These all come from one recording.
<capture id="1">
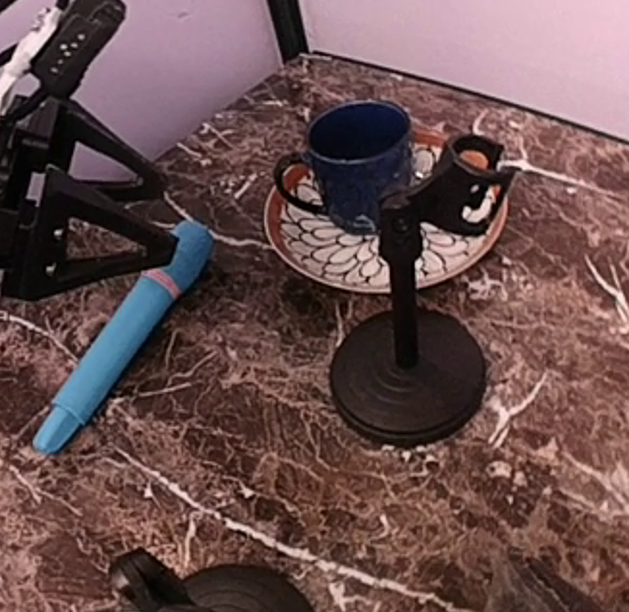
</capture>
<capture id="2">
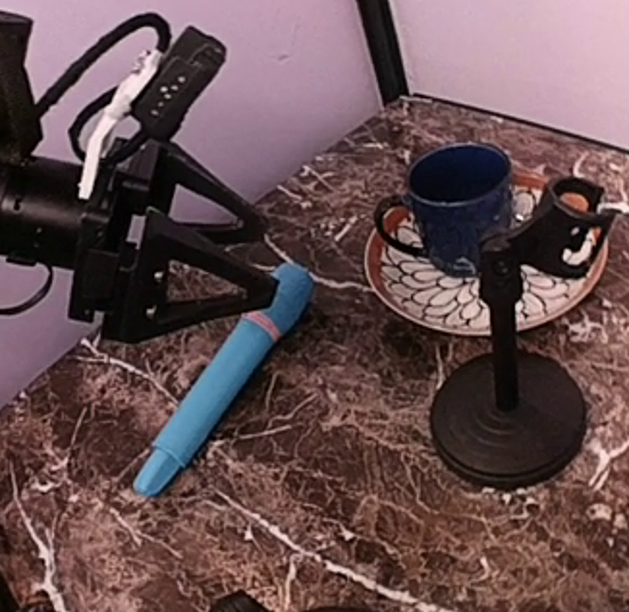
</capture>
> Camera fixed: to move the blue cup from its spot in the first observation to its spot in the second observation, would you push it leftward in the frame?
No.
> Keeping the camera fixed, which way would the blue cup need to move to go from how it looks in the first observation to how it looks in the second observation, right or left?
Right.
